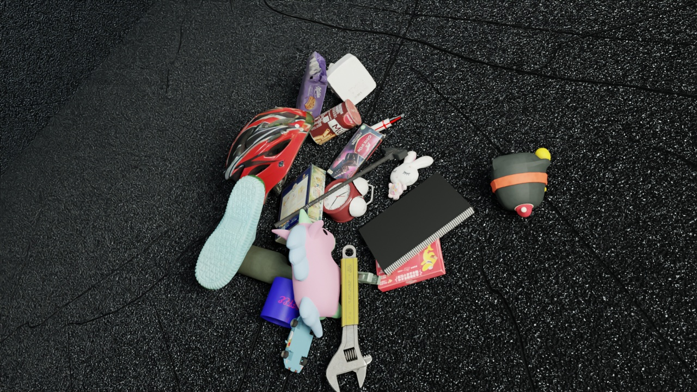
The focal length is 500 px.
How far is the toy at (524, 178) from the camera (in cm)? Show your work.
Endpoints: (523, 152), (523, 217)
Physical size ≈ 11.6 cm
Apparent size = 217 - 152 = 65 px
Distance from the camera = focal length × physical size / apparent size = 500 × 11.6 / 65 = 89.2 cm
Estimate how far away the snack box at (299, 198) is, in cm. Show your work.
Endpoints: (322, 169), (276, 241)
Physical size ≈ 19.9 cm
Apparent size = √((322 - 276)² + (241 - 169)²) = 85 px
Distance from the camera = focal length × physical size / apparent size = 500 × 19.9 / 85 = 117.1 cm
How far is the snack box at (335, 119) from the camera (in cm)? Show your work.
Endpoints: (309, 134), (358, 110)
Physical size ≈ 13.6 cm
Apparent size = √((358 - 309)² + (134 - 110)²) = 55 px
Distance from the camera = focal length × physical size / apparent size = 500 × 13.6 / 55 = 123.6 cm
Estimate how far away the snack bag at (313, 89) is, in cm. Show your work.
Endpoints: (321, 55), (306, 112)
Physical size ≈ 15.0 cm
Apparent size = √((321 - 306)² + (112 - 55)²) = 59 px
Distance from the camera = focal length × physical size / apparent size = 500 × 15.0 / 59 = 127.1 cm
